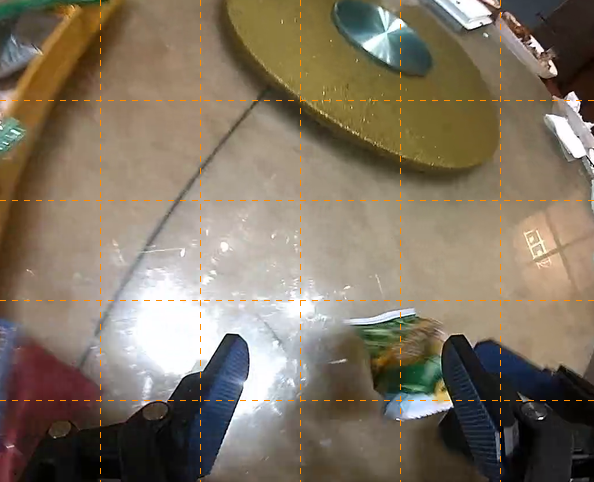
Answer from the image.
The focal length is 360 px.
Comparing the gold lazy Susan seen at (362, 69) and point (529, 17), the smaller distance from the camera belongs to the gold lazy Susan seen at (362, 69).
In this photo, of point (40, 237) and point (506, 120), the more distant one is point (506, 120).
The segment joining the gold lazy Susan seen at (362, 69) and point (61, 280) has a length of twenty-seven centimetres.
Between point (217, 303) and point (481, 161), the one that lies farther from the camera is point (481, 161).
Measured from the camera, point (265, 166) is twenty-three centimetres away.
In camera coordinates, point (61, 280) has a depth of fifteen centimetres.
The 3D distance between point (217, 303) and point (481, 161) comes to twenty-seven centimetres.
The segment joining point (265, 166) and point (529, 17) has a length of one hundred sixty-three centimetres.
